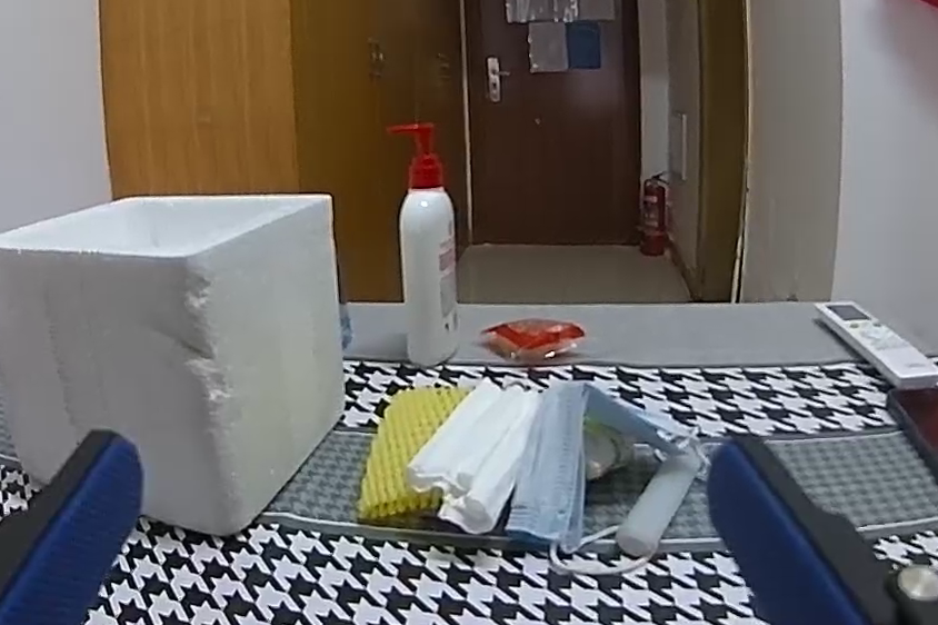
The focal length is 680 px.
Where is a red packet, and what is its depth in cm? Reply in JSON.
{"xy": [532, 339], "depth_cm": 55.7}
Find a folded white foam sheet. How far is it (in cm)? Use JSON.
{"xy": [478, 457], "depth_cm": 34.6}
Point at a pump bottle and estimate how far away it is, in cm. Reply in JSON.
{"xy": [428, 263], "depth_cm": 54.8}
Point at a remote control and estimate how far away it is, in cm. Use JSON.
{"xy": [872, 339], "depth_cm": 49.1}
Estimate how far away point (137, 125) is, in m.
1.727
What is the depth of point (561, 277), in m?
3.446
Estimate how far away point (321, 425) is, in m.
0.441
